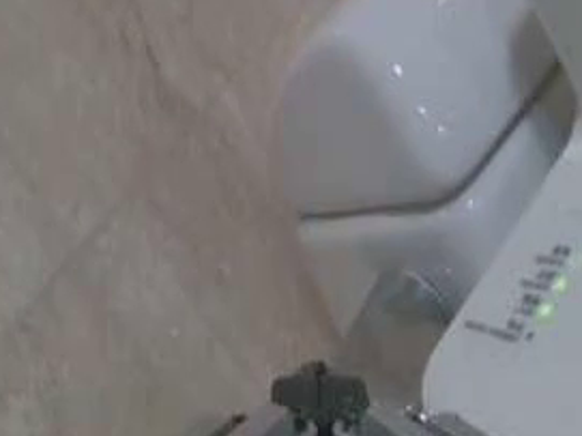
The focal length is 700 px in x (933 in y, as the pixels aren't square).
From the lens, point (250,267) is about 40 centimetres away.
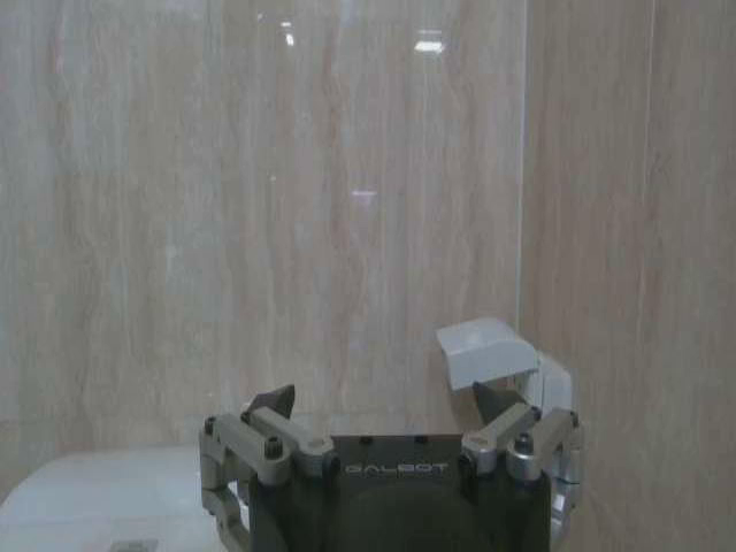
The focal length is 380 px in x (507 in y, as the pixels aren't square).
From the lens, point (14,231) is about 52 centimetres away.
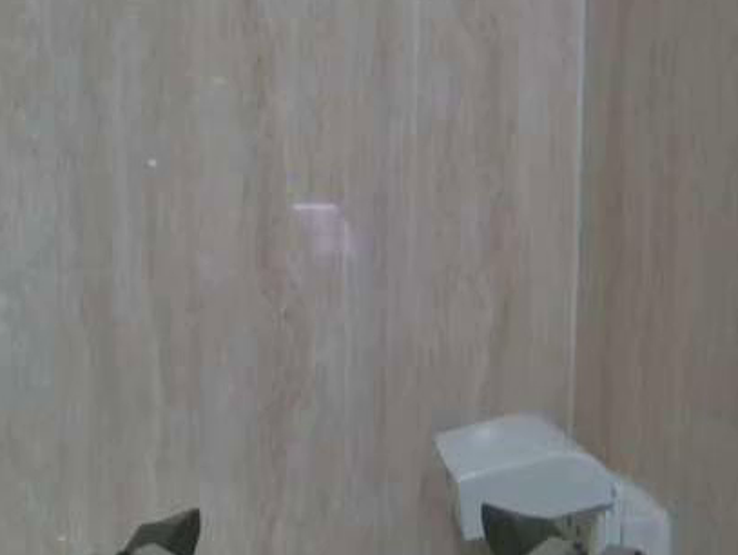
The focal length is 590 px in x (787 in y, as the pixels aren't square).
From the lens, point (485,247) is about 52 centimetres away.
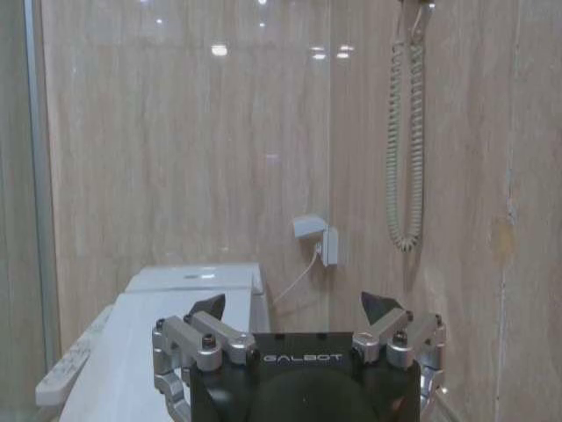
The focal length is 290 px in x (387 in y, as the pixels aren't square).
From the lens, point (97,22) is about 91 centimetres away.
